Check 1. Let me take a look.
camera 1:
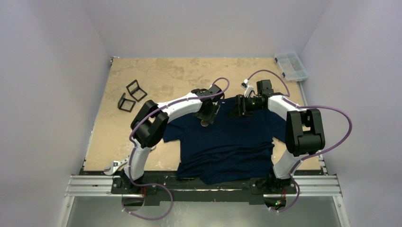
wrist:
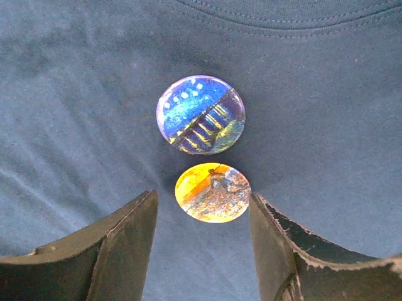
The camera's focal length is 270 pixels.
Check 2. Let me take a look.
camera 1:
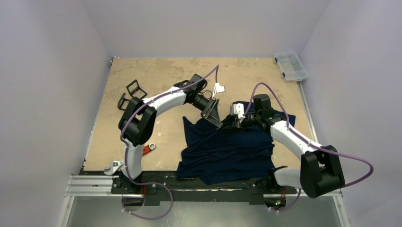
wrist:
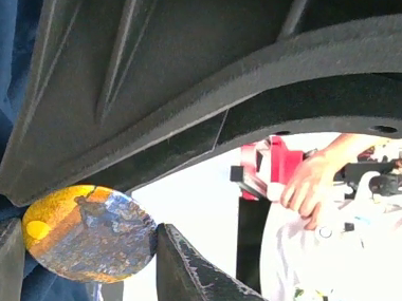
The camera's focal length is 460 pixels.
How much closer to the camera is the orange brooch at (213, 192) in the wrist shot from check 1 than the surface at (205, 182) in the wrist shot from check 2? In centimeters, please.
56.9 centimeters.
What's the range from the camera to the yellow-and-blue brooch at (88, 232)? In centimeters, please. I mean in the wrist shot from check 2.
13.8 centimeters.
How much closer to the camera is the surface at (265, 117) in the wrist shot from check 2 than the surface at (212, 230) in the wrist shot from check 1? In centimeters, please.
2.4 centimeters.
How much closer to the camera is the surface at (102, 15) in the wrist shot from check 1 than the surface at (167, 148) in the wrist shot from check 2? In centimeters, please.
2.9 centimeters.
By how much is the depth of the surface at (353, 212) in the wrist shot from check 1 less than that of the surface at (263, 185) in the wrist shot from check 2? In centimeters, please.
87.5 centimeters.
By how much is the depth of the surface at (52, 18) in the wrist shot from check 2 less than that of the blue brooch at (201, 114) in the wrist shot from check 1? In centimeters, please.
2.0 centimeters.
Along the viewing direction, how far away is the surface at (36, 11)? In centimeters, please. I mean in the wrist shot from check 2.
30.3 centimeters.
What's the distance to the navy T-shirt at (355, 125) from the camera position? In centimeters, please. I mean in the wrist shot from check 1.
13.4 centimeters.
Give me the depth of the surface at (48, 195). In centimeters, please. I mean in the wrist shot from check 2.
12.3 centimeters.
